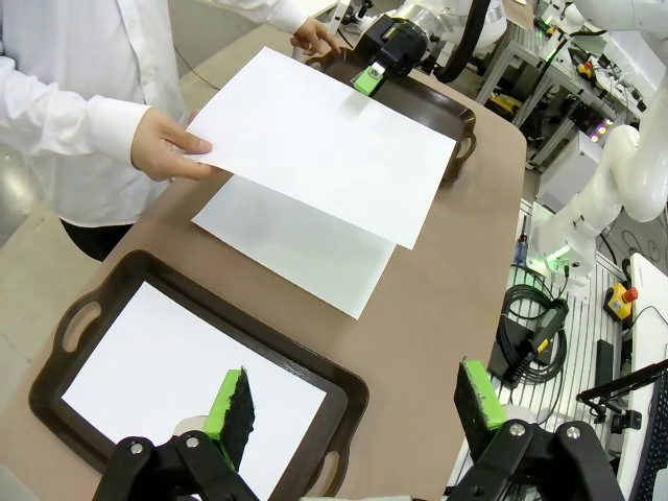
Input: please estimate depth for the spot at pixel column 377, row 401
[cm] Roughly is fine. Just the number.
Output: 50
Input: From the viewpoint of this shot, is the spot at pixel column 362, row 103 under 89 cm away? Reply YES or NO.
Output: YES
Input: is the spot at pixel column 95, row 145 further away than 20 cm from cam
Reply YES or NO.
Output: YES
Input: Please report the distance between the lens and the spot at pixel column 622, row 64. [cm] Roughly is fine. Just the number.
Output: 160
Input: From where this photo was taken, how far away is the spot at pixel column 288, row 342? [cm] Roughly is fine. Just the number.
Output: 48
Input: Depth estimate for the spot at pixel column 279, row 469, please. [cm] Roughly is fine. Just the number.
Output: 42
